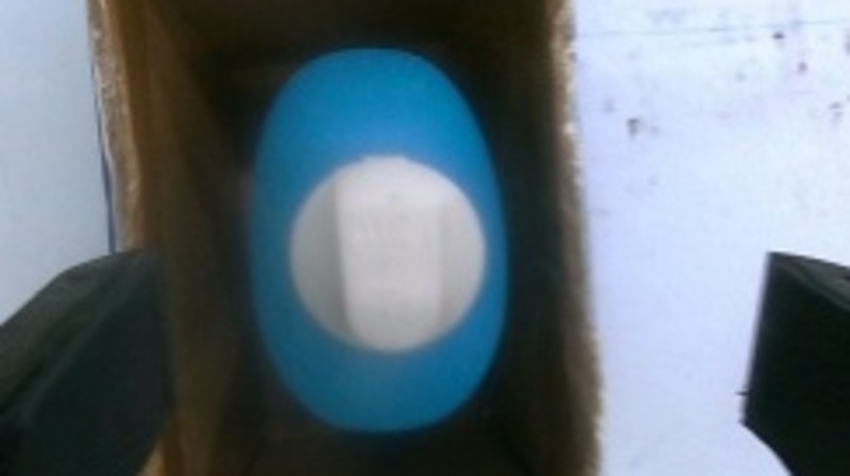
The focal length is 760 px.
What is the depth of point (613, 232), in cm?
32.5
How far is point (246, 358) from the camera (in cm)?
28.3
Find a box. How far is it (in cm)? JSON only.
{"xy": [166, 169], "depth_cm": 18.8}
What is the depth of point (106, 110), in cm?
15.6
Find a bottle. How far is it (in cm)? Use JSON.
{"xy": [383, 246], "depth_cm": 12.2}
